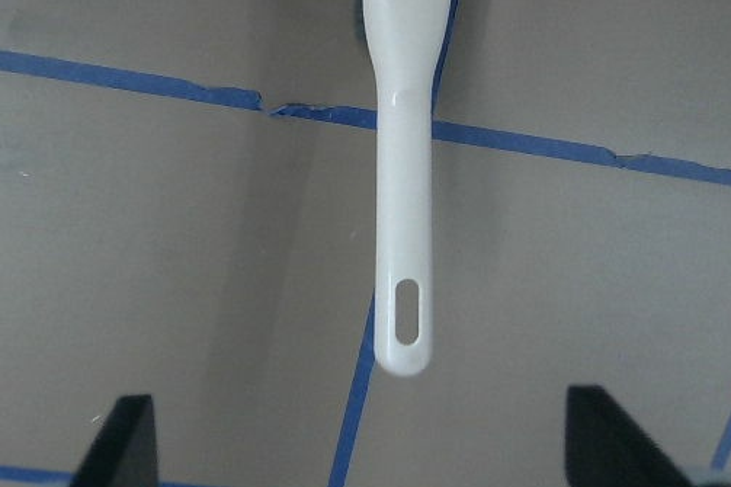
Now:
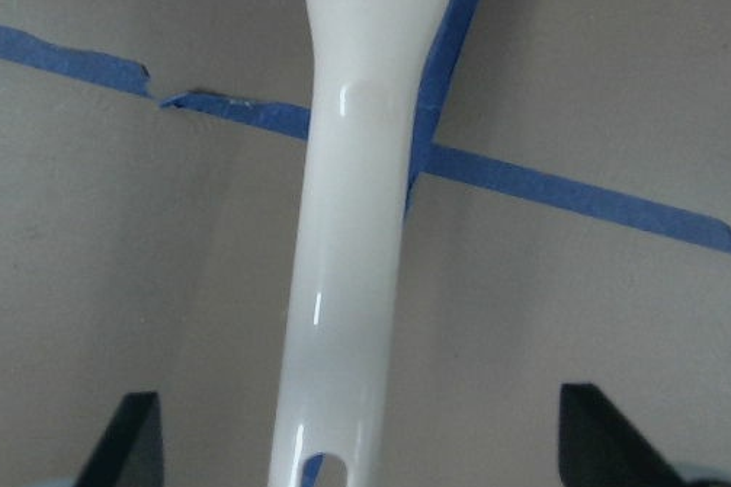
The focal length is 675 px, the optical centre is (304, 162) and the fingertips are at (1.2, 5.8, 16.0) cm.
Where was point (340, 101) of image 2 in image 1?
[394, 102]
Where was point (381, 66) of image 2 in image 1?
[413, 82]
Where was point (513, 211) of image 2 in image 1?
[484, 156]
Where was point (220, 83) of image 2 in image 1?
[304, 98]
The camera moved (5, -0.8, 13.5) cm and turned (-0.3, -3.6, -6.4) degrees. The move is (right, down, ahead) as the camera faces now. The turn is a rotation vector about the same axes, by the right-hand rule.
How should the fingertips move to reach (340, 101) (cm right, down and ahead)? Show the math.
Same point in image 1: (394, 102)
Lens distortion: small
With the camera's turn undone = (394, 102) rotated by (0.3, 3.6, 6.4) degrees = (444, 111)
Disparity in x = 444 - 340 = 104 px
Pixels from centre = 444 - 304 = 140 px
Depth = (focal length * move right - pixels from centre * move ahead) / disparity = (675 * 5 - 140 * 13.5) / 104 = (3375 - 1890) / 104 = 1485 / 104 = 14.3 cm
Right of the camera = (x - centre x) * depth / focal length = (340 - 304) * 14.3 / 675 = 0.8 cm
Down from the camera = (y - centre y) * depth / focal length = (101 - 162) * 14.3 / 675 = -1.3 cm
Offset = (right, down, depth) - fingertips = (0.8, -1.3, 14.3) - (1.2, 5.8, 16.0) = (-0.4, -7.1, -1.7) cm
If I closed now, would that point be between the fingertips? no
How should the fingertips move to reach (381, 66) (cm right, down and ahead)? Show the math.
Same point in image 1: (413, 82)
Lens distortion: small
With the camera's turn undone = (413, 82) rotated by (0.3, 3.6, 6.4) degrees = (466, 93)
Disparity in x = 466 - 381 = 85 px
Pixels from centre = 466 - 304 = 162 px
Depth = (focal length * move right - pixels from centre * move ahead) / disparity = (675 * 5 - 162 * 13.5) / 85 = (3375 - 2187) / 85 = 1188 / 85 = 14.0 cm
Right of the camera = (x - centre x) * depth / focal length = (381 - 304) * 14.0 / 675 = 1.6 cm
Down from the camera = (y - centre y) * depth / focal length = (66 - 162) * 14.0 / 675 = -2.0 cm
Offset = (right, down, depth) - fingertips = (1.6, -2.0, 14.0) - (1.2, 5.8, 16.0) = (0.4, -7.8, -2.0) cm
If I closed now, would that point be between the fingertips? no
